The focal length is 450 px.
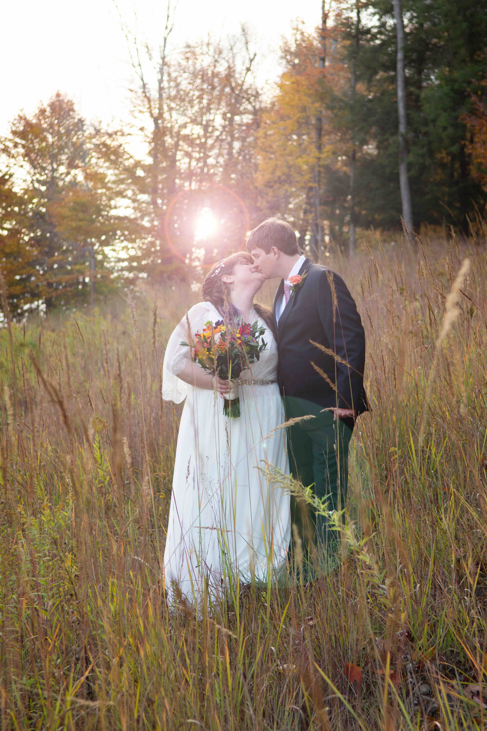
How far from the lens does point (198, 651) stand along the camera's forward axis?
4.86 ft

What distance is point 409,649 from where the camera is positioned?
5.24 feet

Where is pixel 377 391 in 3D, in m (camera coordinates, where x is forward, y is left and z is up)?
(2.72, -0.80, -0.16)

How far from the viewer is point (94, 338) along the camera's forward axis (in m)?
7.79

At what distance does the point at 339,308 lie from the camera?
2.53m

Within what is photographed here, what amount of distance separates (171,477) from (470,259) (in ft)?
10.4

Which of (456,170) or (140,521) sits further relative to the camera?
(456,170)

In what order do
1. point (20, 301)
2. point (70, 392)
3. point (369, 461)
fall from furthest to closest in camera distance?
point (20, 301), point (70, 392), point (369, 461)

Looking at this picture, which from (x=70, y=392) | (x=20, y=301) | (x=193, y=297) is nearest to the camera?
(x=70, y=392)

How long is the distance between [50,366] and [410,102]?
16575 mm

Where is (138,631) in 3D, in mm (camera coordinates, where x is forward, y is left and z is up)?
(1505, 350, -882)

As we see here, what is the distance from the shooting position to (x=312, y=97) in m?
15.0

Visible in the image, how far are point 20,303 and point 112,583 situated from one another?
681 inches

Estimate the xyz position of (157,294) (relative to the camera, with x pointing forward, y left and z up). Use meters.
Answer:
(9.85, 1.87, 1.53)

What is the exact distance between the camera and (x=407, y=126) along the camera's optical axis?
14.0 metres

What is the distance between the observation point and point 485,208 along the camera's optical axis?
1032 centimetres

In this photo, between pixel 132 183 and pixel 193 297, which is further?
pixel 132 183

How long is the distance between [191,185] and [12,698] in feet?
50.2

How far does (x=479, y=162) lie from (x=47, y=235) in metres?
15.7

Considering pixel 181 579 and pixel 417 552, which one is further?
pixel 181 579

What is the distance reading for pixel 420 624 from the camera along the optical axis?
164 centimetres

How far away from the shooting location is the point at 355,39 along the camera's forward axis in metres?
15.9

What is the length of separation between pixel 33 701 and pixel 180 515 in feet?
3.69
